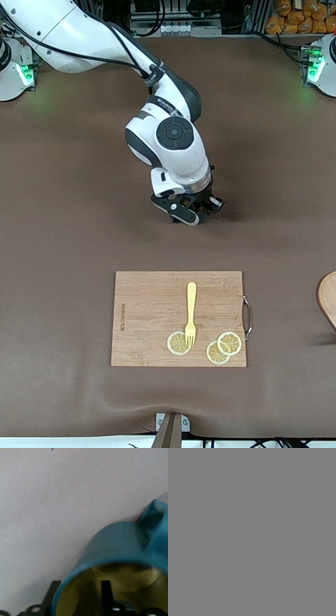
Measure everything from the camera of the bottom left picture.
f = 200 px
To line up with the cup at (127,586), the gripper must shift right.
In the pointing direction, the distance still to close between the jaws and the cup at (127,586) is 2.7 centimetres.
